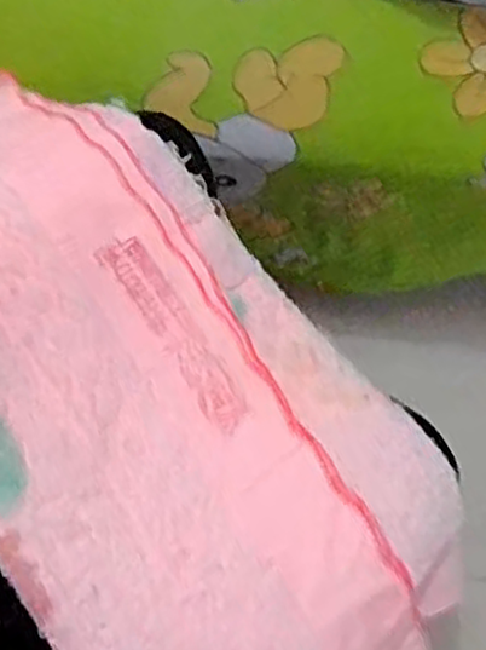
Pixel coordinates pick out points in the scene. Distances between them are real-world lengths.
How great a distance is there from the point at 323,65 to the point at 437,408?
0.51 metres

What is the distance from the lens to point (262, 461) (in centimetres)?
44.8

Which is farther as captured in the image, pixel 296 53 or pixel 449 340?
pixel 449 340

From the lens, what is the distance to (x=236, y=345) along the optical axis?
461 mm

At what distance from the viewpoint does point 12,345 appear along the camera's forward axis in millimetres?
434

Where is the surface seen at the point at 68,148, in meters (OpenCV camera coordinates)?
(-0.096, -0.096, 0.444)

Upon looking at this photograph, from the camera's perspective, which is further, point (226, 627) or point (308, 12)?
point (308, 12)

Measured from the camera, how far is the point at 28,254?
435 millimetres

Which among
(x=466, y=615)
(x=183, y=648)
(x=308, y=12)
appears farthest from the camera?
(x=466, y=615)

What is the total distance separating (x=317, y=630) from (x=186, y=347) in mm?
146

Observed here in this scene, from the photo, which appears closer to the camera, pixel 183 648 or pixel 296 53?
pixel 183 648

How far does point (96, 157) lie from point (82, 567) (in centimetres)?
20.4

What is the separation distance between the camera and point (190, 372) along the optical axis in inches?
17.88

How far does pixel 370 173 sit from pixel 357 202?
0.03 m

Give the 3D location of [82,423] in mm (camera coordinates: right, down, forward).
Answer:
(-83, 48, 439)

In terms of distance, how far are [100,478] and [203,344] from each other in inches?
3.37

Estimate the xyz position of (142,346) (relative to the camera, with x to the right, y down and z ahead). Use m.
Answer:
(-0.054, 0.010, 0.451)

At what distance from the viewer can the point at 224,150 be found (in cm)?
56.1

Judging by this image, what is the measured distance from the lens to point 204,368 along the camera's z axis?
45.6 centimetres

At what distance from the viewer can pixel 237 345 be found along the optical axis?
46.1 centimetres

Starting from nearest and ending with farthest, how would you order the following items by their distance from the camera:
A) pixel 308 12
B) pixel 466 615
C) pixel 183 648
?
pixel 183 648 → pixel 308 12 → pixel 466 615

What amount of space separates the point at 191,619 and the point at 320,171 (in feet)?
1.05

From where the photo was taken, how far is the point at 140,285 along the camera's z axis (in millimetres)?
452
